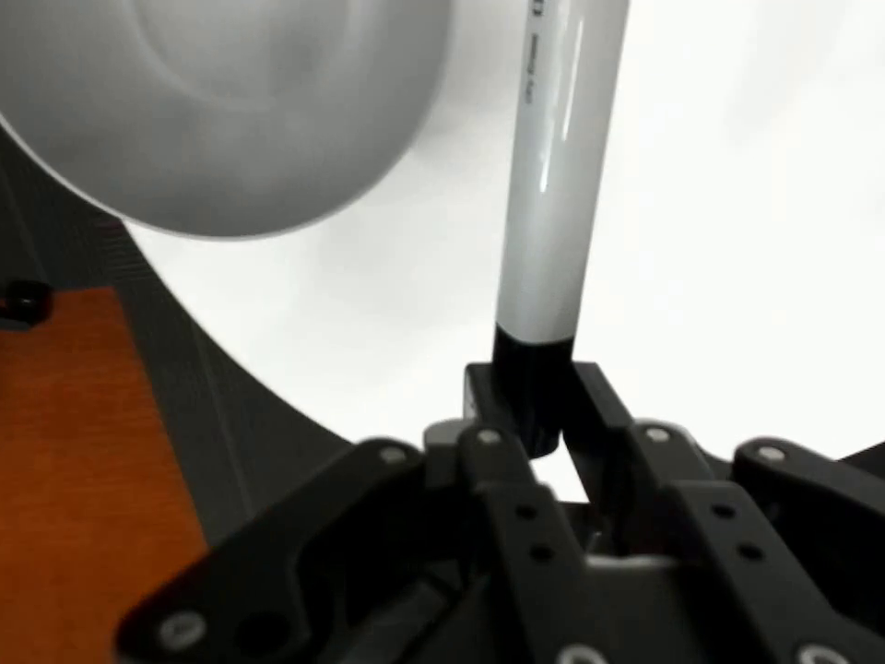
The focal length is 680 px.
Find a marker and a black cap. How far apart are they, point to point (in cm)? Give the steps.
Marker: pixel (565, 167), depth ≈ 14.1 cm
Black cap: pixel (533, 362), depth ≈ 15.9 cm
Gap in the image plane ≈ 4.2 cm
Depth gap = 15.9 − 14.1 = 1.8 cm
Straight-line distance = √(gap in the image plane² + depth gap²) = √(4.2² + 1.8²) = 4.6 cm
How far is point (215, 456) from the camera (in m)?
1.351
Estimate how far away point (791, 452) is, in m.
0.119
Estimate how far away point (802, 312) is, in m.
0.382
